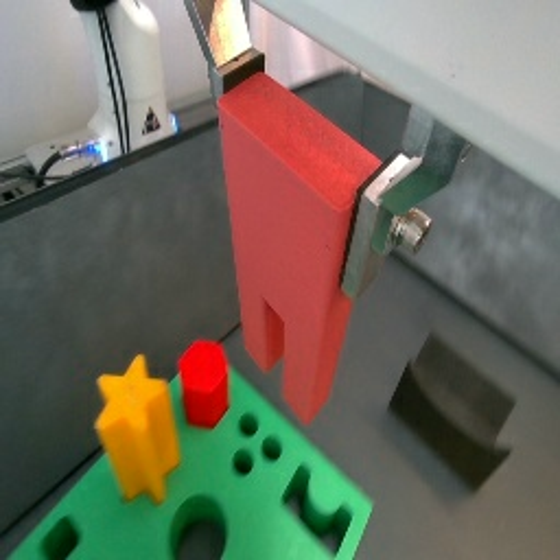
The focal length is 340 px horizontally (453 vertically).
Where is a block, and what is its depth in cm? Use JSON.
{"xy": [136, 429], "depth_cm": 25.0}
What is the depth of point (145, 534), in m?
0.302
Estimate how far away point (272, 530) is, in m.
0.313
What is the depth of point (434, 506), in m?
0.388
